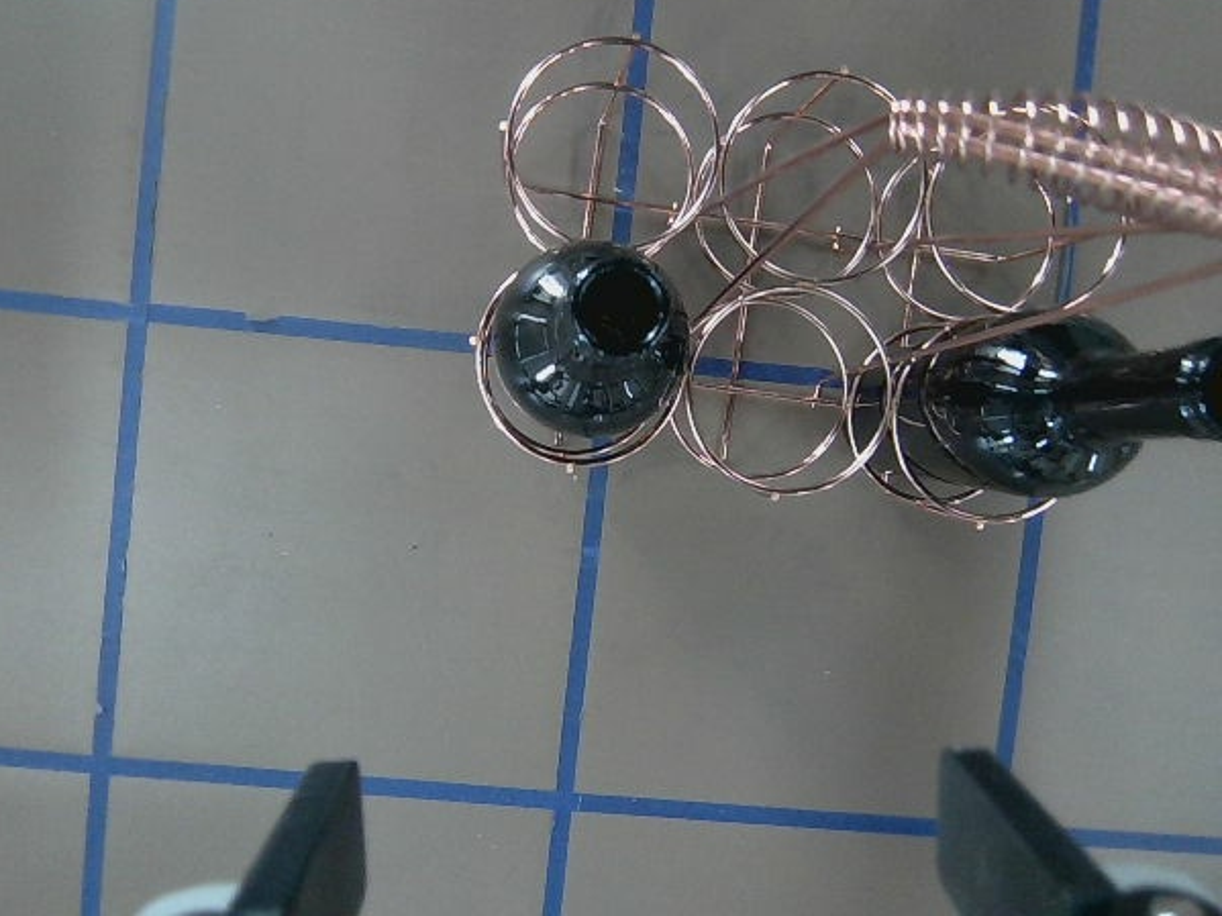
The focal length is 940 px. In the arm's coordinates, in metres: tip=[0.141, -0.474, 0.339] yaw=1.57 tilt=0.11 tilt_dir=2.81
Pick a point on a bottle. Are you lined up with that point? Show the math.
Bottle: at (590, 323)
Where the gripper would land: (576, 544)
Gap right in the picture: about -0.004 m
Gap up in the picture: about 0.086 m
Picture right, in the arm's axes = (cos(yaw), sin(yaw)) = (cos(1.57), sin(1.57)) = (0.001, 1.000)
Picture up, in the arm's axes = (-sin(yaw), cos(yaw)) = (-1.000, 0.001)
Move = gap right * picture right + gap up * picture up = -0.004 * (0.001, 1.000) + 0.086 * (-1.000, 0.001) = (-0.086, -0.004) m
Target = tip + move = (0.141, -0.474) + (-0.086, -0.004) = (0.055, -0.478) m
Length of the move = sqrt((-0.086)^2 + (-0.004)^2) = 0.086 m
Lined up (within 0.02 m)? 0.086 >= 0.02, so no
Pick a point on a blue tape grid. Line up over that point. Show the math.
Blue tape grid: at (590, 802)
Where the gripper would land: (576, 544)
Gap right in the picture: about 0.005 m
Gap up in the picture: about -0.139 m
Picture right, in the arm's axes = (cos(yaw), sin(yaw)) = (cos(1.57), sin(1.57)) = (0.001, 1.000)
Picture up, in the arm's axes = (-sin(yaw), cos(yaw)) = (-1.000, 0.001)
Move = gap right * picture right + gap up * picture up = 0.005 * (0.001, 1.000) + (-0.139) * (-1.000, 0.001) = (0.139, 0.005) m
Target = tip + move = (0.141, -0.474) + (0.139, 0.005) = (0.280, -0.469) m
Length of the move = sqrt(0.139^2 + 0.005^2) = 0.139 m
Lined up before the move (within 0.02 m)? 0.139 >= 0.02, so no
